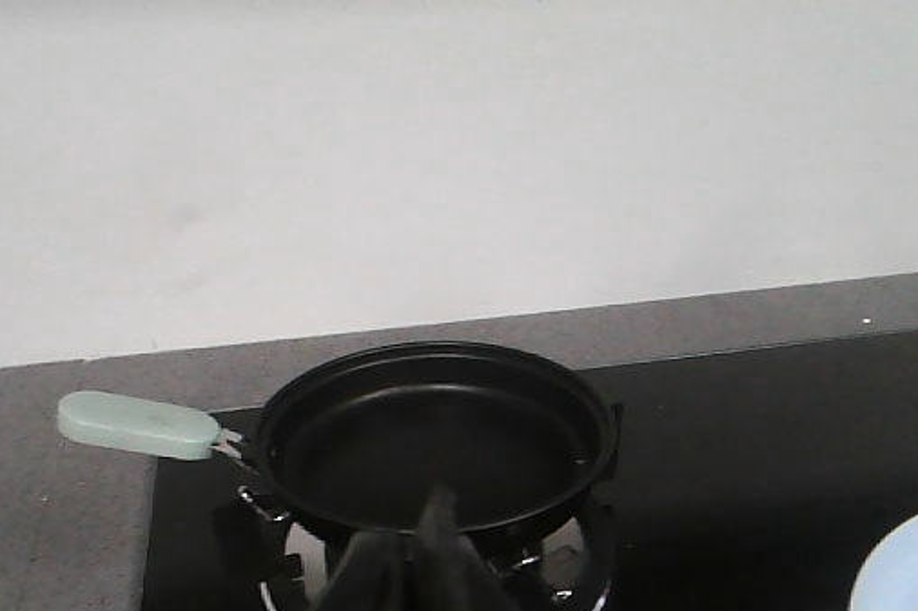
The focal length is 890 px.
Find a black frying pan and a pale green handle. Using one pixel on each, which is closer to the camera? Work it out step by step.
Black frying pan: pixel (488, 421), depth ≈ 45.7 cm
Pale green handle: pixel (95, 417), depth ≈ 36.5 cm
Comparison: 36.5 < 45.7
Answer: pale green handle
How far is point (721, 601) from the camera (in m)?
0.427
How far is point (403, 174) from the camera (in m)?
0.630
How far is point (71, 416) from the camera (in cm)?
36.4
